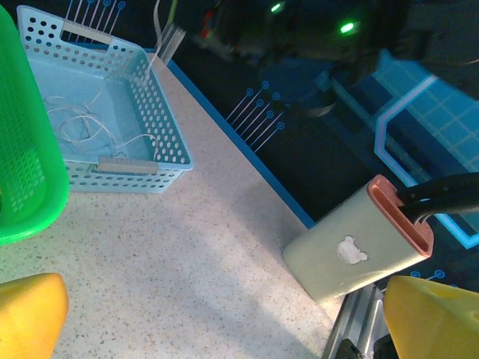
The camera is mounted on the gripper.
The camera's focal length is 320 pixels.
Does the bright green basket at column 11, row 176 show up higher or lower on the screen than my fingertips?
Higher.

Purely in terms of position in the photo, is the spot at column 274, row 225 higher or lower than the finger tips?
Higher.

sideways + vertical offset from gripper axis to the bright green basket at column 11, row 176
Left by 23.6 cm and down by 8.8 cm.

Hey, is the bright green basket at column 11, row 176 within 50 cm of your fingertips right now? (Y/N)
Y.

